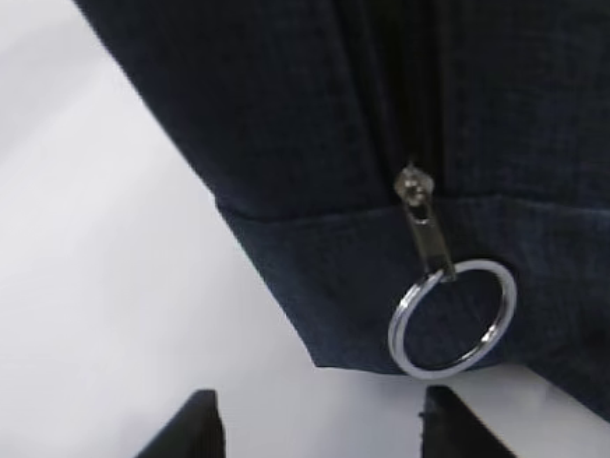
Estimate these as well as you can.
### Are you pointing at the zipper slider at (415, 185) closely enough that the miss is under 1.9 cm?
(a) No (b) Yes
(a) No

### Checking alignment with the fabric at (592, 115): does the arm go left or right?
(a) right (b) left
(a) right

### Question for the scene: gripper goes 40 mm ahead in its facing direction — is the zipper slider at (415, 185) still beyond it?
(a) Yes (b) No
(b) No

